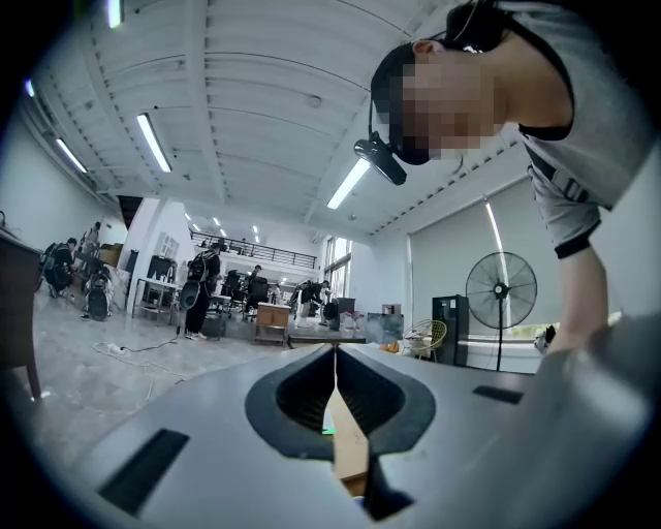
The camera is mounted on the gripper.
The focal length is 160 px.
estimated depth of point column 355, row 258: 5002 mm
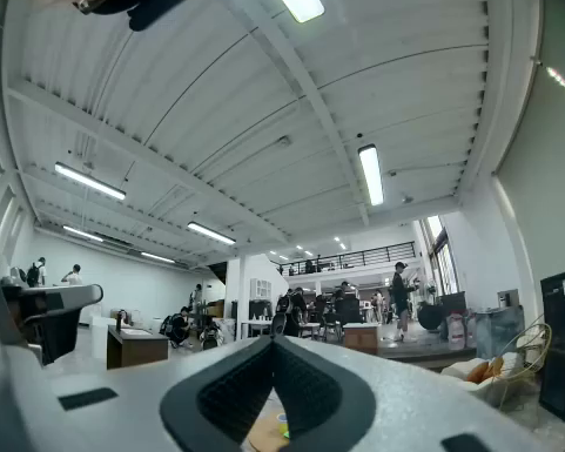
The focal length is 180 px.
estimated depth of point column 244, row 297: 4529 mm
